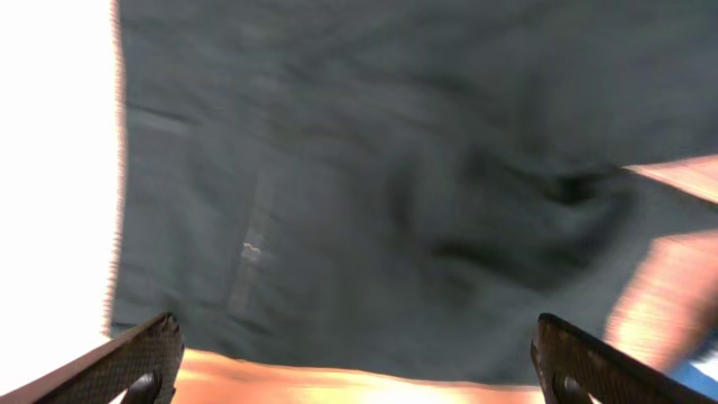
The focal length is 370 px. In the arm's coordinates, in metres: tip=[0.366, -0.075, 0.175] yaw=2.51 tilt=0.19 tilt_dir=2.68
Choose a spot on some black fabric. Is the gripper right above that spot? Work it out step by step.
Black fabric: pixel (387, 202)
Going straight down, the gripper lands at: (310, 143)
Error right in the picture ≈ 0.060 m
Error up in the picture ≈ -0.052 m
Picture right, in the arm's axes = (cos(yaw), sin(yaw)) = (cos(2.51), sin(2.51)) = (-0.807, 0.590)
Picture up, in the arm's axes = (-sin(yaw), cos(yaw)) = (-0.590, -0.807)
Move = error right × picture right + error up × picture up = 0.060 × (-0.807, 0.590) + (-0.052) × (-0.590, -0.807) = (-0.018, 0.077) m
New position = tip + move = (0.366, -0.075) + (-0.018, 0.077) = (0.348, 0.002) m
Length of the move = √((-0.018)² + 0.077²) = 0.079 m
Lined up (within 0.02 m)? 0.079 ≥ 0.02, so no
